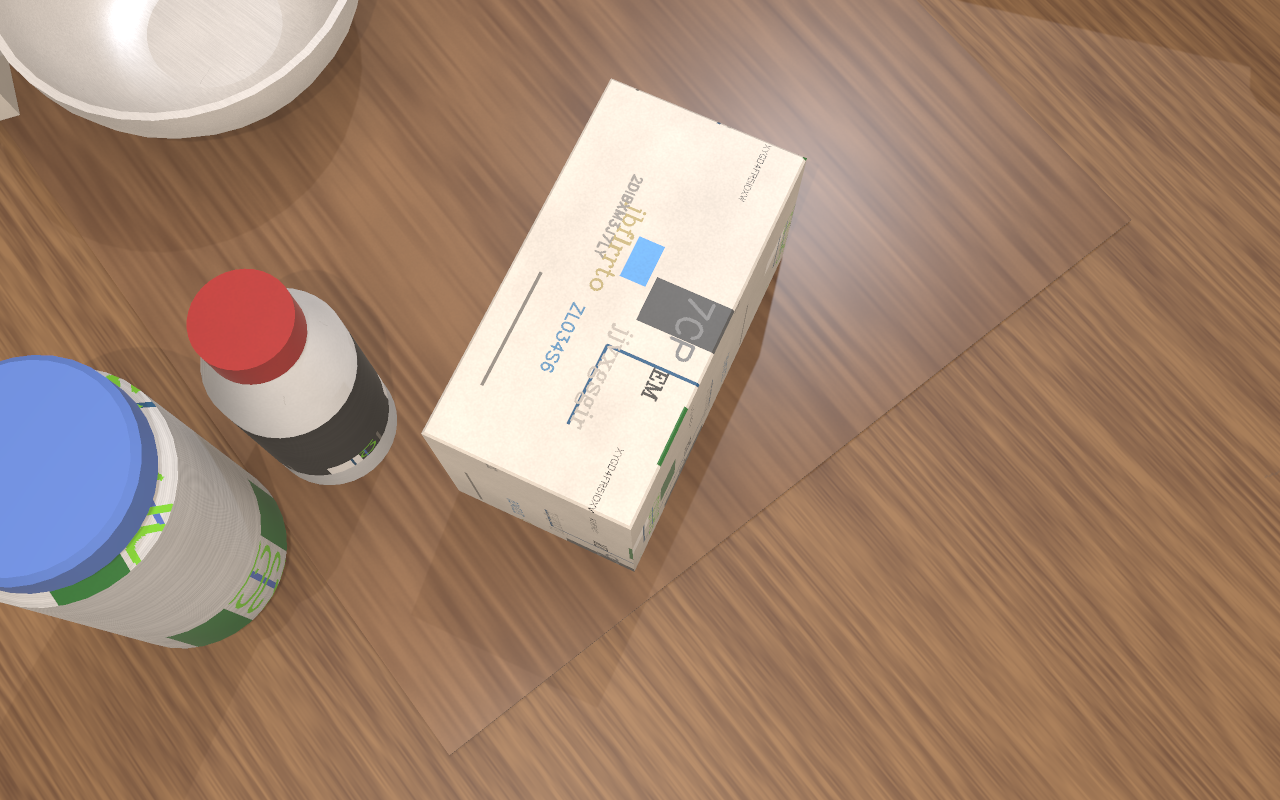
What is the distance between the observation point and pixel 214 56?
0.489 m

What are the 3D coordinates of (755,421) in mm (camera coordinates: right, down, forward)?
(41, 8, 449)

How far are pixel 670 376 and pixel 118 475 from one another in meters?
0.153

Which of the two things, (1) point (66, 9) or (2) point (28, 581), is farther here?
(1) point (66, 9)

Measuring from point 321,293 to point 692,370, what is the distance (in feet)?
0.539

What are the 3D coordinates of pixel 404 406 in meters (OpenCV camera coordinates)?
(-0.085, 0.002, 0.451)

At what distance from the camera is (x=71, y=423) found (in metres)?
0.316

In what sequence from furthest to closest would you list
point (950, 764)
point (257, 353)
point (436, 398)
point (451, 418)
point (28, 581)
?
point (436, 398) > point (950, 764) > point (451, 418) > point (257, 353) > point (28, 581)

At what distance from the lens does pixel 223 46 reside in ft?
1.609

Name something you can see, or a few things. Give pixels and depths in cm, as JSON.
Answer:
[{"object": "jar", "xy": [126, 512], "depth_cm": 31.1}]

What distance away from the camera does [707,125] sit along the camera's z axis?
0.397 metres

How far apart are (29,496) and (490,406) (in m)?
0.124

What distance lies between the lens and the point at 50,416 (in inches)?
12.45

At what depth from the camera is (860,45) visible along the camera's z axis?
1.616ft

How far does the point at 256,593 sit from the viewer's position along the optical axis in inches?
16.20

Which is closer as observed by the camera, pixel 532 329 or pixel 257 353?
pixel 257 353

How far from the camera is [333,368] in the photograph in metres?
0.372

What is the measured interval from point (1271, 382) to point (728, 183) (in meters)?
0.218
